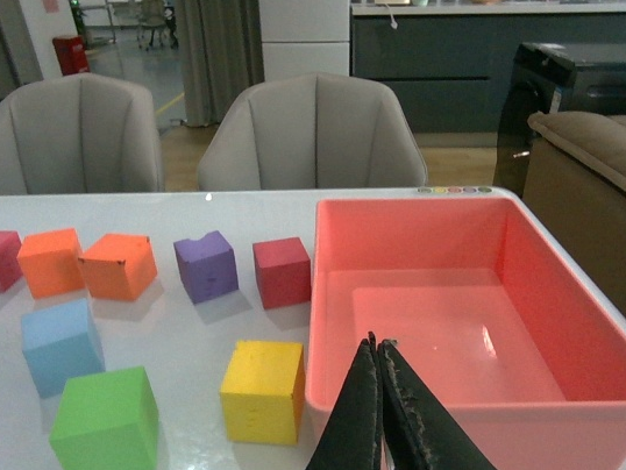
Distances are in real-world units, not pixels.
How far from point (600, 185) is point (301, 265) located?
112.1 centimetres

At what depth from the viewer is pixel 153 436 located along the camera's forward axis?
37.9cm

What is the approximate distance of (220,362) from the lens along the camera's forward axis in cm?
48.2

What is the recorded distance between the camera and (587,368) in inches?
15.25

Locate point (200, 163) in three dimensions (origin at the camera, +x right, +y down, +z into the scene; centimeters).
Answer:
(-22.8, -14.5, 95.0)

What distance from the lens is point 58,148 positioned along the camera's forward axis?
106.4cm

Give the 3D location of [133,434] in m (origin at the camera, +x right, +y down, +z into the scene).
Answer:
(-0.135, 0.150, 0.345)

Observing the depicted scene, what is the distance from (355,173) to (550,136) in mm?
900

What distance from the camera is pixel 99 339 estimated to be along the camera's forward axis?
0.496 m

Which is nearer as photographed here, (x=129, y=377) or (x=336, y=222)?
(x=129, y=377)

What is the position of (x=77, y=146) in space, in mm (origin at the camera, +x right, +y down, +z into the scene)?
(-542, -205, 1075)

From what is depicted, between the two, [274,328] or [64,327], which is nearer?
[64,327]

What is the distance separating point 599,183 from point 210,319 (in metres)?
1.216

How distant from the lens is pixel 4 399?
17.55 inches

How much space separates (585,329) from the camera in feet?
1.286

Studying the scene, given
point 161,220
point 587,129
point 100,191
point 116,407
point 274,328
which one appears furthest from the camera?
point 587,129

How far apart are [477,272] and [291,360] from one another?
0.320 metres

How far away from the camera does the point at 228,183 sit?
973mm

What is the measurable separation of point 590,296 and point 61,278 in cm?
58.8

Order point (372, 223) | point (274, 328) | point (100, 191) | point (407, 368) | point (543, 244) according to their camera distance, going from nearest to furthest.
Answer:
point (407, 368), point (543, 244), point (274, 328), point (372, 223), point (100, 191)

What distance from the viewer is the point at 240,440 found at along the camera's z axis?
0.390 meters

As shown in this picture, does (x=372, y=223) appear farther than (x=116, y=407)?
Yes

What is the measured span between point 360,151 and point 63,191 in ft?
2.272
